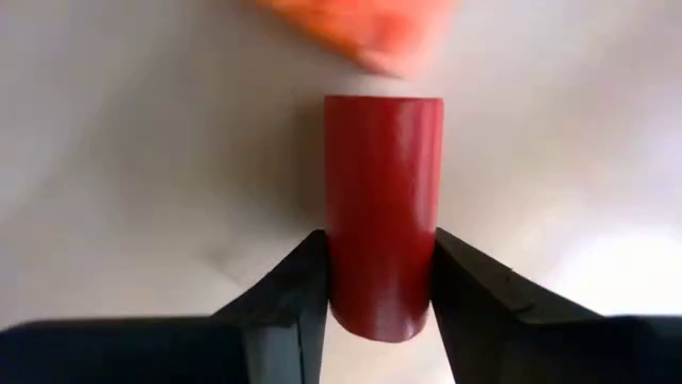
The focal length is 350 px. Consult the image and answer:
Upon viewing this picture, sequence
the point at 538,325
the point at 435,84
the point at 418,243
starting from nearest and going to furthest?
the point at 538,325 < the point at 418,243 < the point at 435,84

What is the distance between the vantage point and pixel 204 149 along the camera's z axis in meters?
0.100

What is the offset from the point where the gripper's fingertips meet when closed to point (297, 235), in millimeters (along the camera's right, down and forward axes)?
(-25, -4, 5)

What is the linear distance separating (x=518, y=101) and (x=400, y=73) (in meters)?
0.044

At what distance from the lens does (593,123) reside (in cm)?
12.4

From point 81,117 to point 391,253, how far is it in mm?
88

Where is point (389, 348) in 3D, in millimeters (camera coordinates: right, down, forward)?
(20, 62, 137)

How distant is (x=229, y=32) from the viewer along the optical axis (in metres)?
0.092

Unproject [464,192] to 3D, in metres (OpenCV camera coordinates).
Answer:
(0.044, 0.000, 0.122)

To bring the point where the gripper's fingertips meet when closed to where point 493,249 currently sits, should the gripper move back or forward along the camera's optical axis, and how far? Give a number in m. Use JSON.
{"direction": "forward", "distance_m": 0.023}

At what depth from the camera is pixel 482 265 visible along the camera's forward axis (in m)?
0.079

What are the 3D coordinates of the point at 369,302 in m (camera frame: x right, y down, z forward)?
(0.007, 0.028, 0.088)

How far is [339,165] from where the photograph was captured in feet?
0.277

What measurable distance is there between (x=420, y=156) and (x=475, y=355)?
4.5 centimetres

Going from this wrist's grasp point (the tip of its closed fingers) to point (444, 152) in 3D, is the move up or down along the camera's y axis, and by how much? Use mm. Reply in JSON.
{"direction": "up", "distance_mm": 32}

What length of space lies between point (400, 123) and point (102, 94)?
3.05 inches

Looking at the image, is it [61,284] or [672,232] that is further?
[672,232]

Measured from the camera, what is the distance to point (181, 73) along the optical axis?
92 mm

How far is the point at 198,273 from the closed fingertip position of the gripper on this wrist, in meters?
0.057

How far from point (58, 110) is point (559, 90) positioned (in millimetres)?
152

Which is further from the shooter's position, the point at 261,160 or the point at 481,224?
the point at 481,224

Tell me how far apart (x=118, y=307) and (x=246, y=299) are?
73 millimetres

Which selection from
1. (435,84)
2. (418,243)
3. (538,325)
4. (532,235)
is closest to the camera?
(538,325)

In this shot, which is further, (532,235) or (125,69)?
(532,235)

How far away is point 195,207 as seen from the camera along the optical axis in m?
0.104

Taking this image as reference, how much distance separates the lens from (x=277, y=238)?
113 millimetres

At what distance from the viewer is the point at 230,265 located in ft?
0.369
